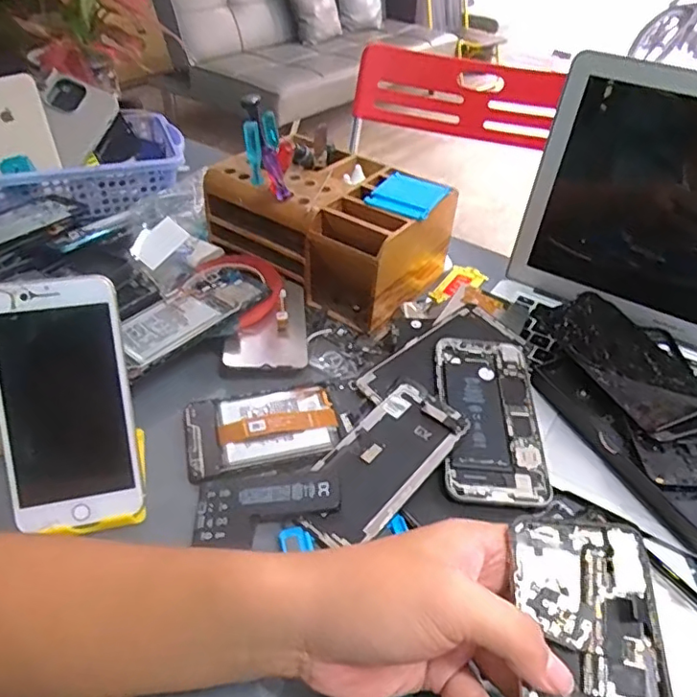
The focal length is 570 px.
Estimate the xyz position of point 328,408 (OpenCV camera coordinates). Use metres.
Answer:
(-0.016, 0.047, 0.445)

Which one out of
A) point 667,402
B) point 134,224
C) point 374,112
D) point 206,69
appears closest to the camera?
point 667,402

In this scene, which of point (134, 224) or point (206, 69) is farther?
point (206, 69)

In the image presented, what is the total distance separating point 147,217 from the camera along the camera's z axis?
0.573m

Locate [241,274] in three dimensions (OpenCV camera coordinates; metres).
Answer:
(-0.100, -0.069, 0.536)

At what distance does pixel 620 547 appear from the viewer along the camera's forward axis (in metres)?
0.289

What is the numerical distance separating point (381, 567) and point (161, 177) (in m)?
0.544

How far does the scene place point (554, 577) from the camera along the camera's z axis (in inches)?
11.12

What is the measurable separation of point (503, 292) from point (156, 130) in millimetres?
469

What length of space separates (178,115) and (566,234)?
7.227 ft

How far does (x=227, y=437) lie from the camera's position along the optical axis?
42.4cm

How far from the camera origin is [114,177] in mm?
635

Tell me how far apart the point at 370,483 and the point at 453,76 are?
3.000ft

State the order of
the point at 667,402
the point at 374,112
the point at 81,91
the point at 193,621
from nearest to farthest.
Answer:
the point at 193,621 → the point at 667,402 → the point at 81,91 → the point at 374,112

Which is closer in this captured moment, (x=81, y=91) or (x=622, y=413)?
(x=622, y=413)

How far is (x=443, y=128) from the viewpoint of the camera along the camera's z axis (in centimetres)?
110.9

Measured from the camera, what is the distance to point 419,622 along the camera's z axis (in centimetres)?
23.3

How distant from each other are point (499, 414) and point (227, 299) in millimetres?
251

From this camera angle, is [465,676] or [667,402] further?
[667,402]

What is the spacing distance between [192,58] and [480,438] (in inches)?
91.30

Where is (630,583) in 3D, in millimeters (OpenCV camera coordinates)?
(138, 115, 280)

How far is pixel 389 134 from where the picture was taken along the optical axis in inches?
103.79

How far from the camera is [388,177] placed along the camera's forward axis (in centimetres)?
54.9
